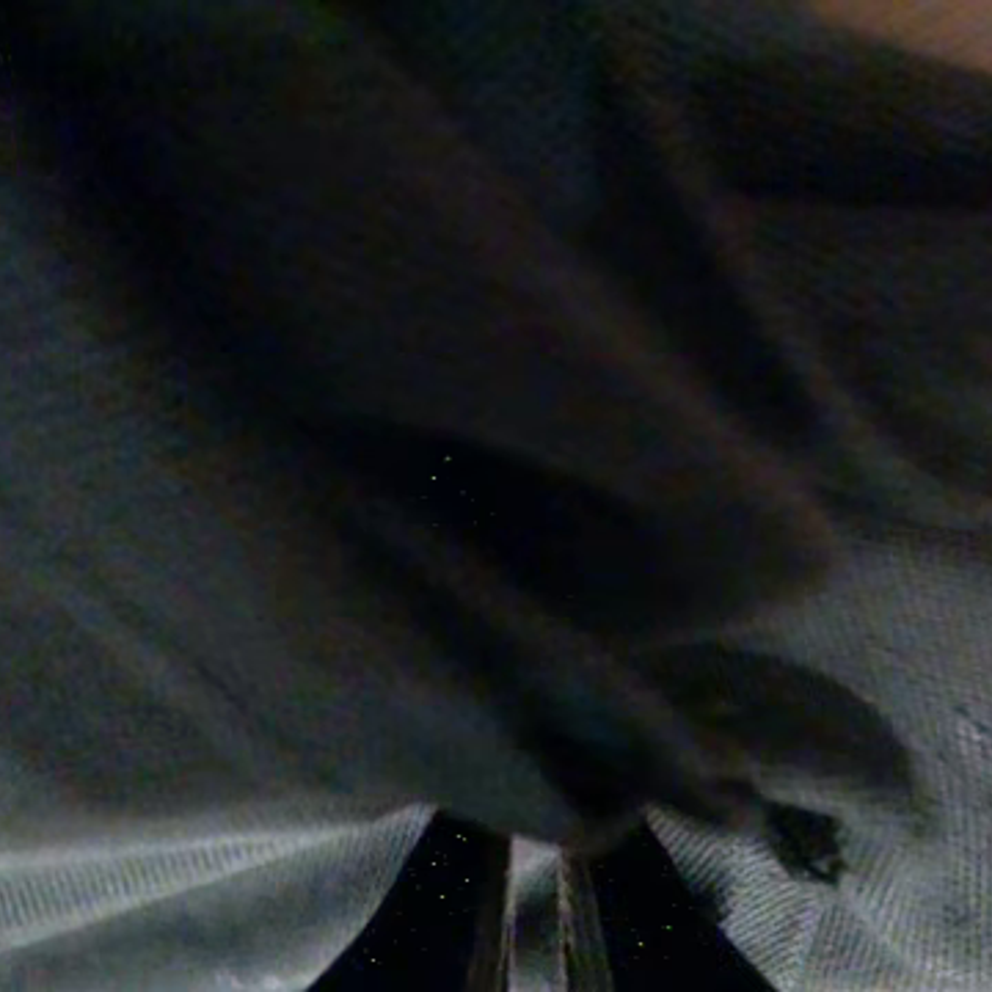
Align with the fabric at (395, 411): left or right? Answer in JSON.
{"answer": "left"}
